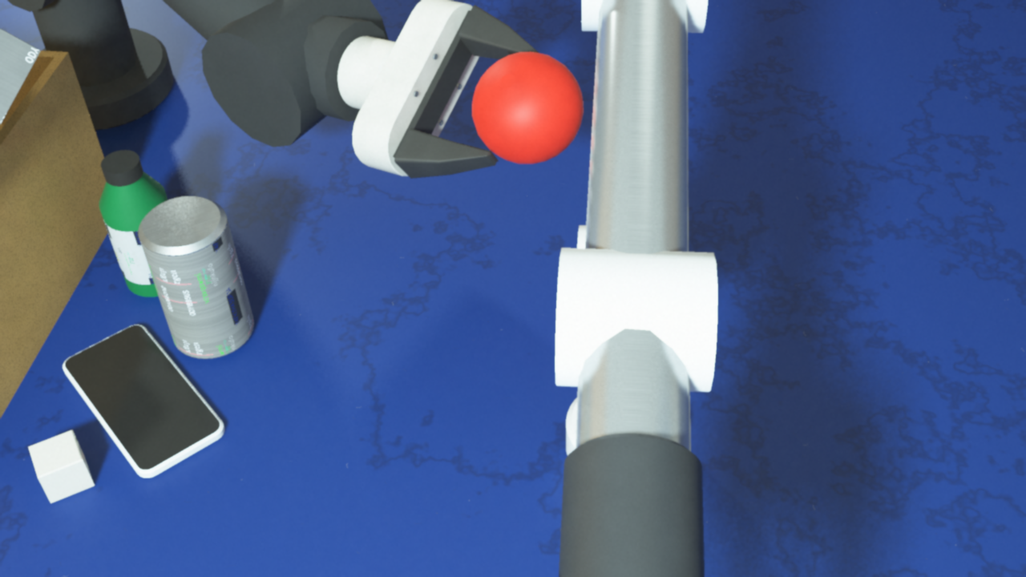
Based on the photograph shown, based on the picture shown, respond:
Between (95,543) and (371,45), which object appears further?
(371,45)

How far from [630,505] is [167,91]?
909mm

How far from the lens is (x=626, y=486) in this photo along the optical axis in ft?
1.528

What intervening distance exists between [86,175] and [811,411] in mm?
634

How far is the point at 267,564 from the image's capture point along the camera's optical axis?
0.835m

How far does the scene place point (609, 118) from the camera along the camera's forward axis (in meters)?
0.588

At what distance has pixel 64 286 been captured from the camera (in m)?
1.017

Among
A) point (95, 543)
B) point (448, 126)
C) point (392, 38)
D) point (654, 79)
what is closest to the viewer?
point (654, 79)

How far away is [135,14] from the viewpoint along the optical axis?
53.00 inches

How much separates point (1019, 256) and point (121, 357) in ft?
2.467

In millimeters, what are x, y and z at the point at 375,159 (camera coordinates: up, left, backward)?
(99, 106, -932)

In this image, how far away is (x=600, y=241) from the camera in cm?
54.7

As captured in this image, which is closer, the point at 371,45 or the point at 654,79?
the point at 654,79

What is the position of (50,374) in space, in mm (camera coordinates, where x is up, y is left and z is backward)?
(-69, 370, -966)

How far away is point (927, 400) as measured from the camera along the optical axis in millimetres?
920

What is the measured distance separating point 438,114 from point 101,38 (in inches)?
16.26

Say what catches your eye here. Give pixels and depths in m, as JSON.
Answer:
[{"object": "phone", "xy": [143, 400], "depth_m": 0.933}, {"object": "block", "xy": [61, 466], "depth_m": 0.860}]

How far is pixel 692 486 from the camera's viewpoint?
1.566ft
